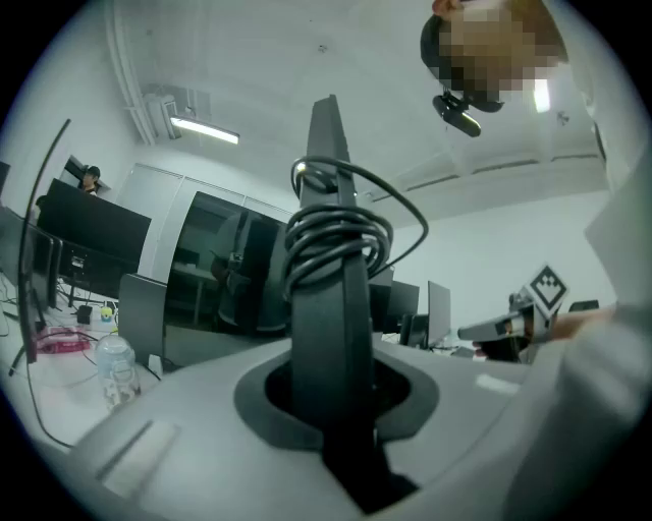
Q1. Measure how far the spot at (300,313) and the spot at (202,178) are from each other.
A: 602.4 cm
B: 1080.6 cm
C: 335.8 cm
A1. C

Q2. I'm trying to figure out if the spot at (300,313) or the spot at (202,178) is closer to the camera. Which?
A: the spot at (202,178)
B: the spot at (300,313)
A2. B

Q3. If you measured straight from the spot at (269,317) to the spot at (373,133) with a ruler, what would you get?
A: 295.8 cm
B: 1163.9 cm
C: 149.1 cm
D: 586.8 cm
A3. A

